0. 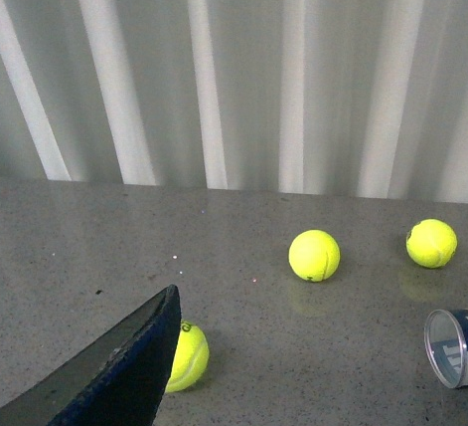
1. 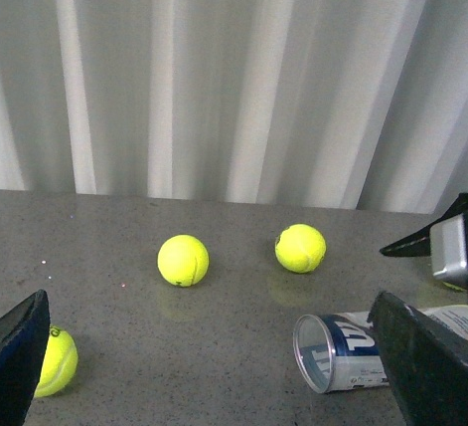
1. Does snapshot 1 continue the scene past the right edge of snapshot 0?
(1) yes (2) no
(1) yes
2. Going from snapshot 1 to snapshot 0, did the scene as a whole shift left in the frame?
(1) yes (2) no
(2) no
